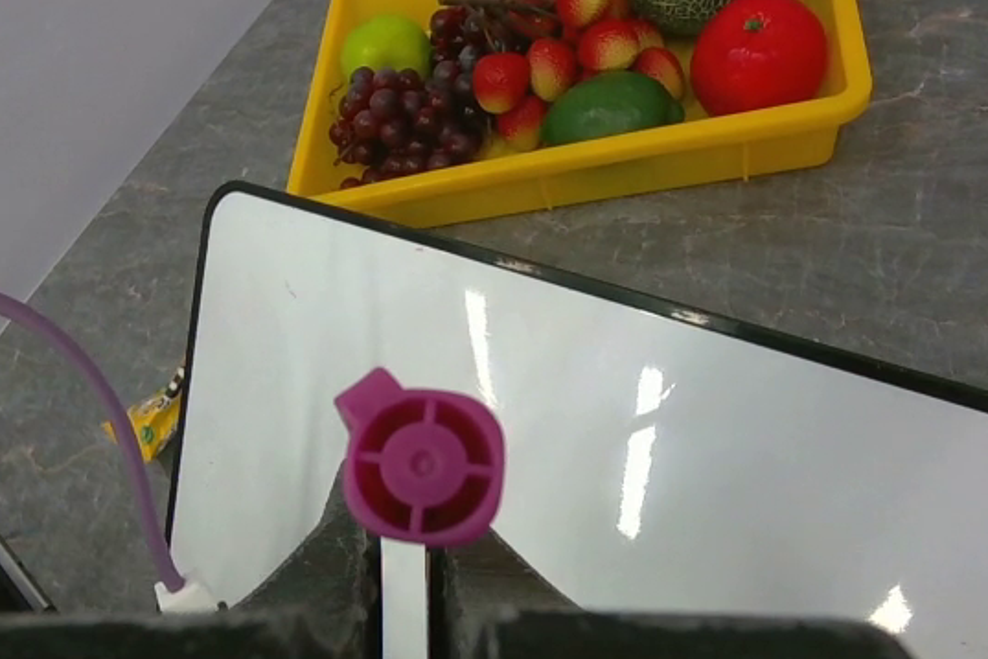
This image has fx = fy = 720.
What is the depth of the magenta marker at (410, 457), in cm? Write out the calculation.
Actual span ≈ 1.8 cm
Opposite edges: (348, 457), (503, 457)
Span in pixels = 503 - 348 = 155 px
Distance from the camera = focal length * actual span / span in pixels = 720 * 1.8 / 155 = 8.4 cm
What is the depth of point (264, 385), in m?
0.345
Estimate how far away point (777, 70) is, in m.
0.411
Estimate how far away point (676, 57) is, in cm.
47.7
